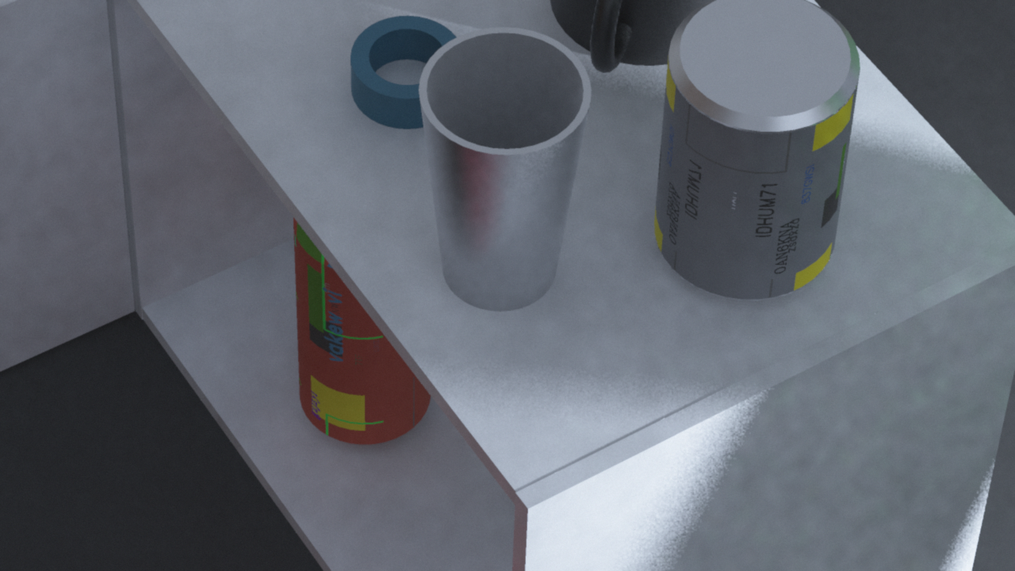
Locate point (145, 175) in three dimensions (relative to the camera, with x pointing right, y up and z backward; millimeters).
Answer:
(-168, 51, -1673)

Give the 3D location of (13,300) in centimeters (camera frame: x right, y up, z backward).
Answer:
(-23.2, -0.7, -169.1)

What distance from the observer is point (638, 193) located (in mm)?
1486

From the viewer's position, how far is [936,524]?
62.70 inches

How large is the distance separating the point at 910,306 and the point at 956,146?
15.57 inches

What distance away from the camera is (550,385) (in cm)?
142.2

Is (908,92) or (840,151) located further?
(908,92)

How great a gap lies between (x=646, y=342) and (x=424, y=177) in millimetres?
124

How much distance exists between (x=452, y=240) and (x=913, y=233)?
0.197 metres

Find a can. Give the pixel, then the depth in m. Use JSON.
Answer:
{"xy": [754, 146], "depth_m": 1.374}

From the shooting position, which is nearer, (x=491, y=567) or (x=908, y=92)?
(x=491, y=567)

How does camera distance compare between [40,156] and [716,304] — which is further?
[40,156]

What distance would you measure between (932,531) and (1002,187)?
279mm

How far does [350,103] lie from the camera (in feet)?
4.967

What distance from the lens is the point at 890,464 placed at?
60.12 inches

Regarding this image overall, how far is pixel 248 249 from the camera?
1.758 m

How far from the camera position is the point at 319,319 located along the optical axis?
162.4cm

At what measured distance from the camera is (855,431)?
1.488m
